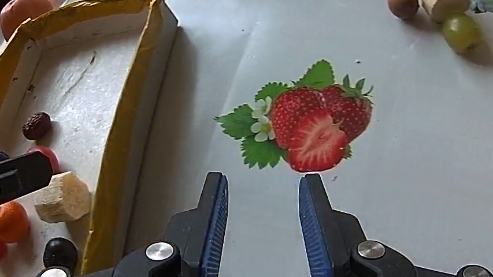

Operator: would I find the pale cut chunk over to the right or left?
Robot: left
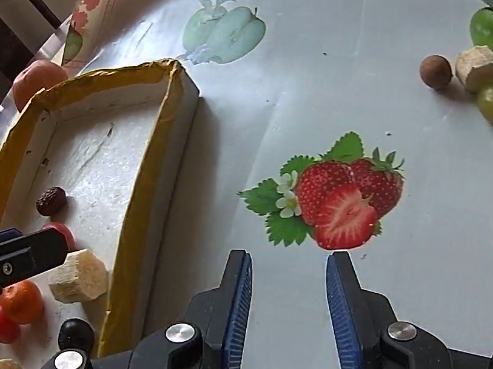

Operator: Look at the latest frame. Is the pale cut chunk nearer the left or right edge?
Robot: left
